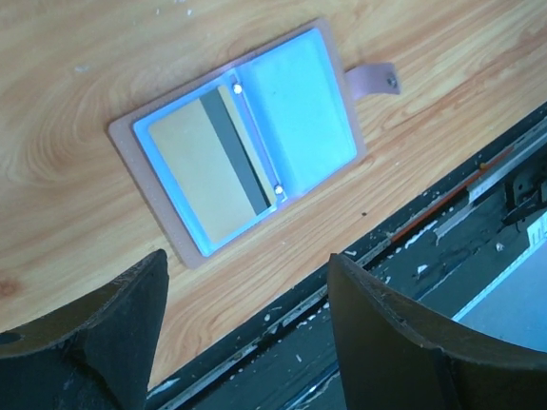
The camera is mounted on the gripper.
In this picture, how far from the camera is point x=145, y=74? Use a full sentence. From the lens, point x=145, y=74 is about 22.7cm away.
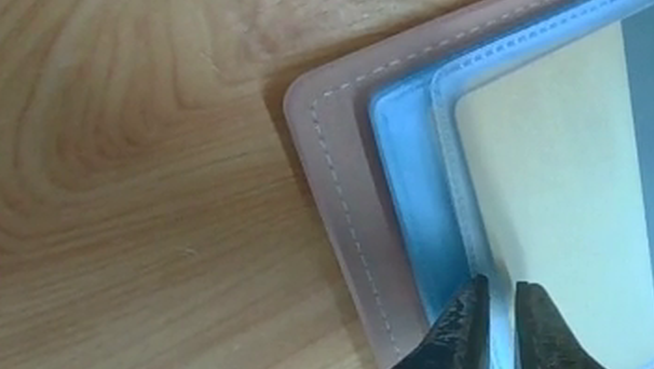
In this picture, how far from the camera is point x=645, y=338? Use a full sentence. From the lens, point x=645, y=338 is about 17.1cm away.
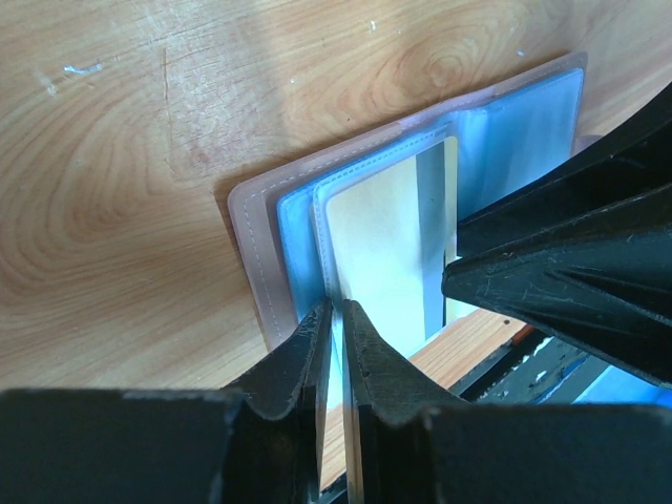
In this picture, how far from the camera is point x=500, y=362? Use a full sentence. From the lens, point x=500, y=362 is about 28.5cm away.
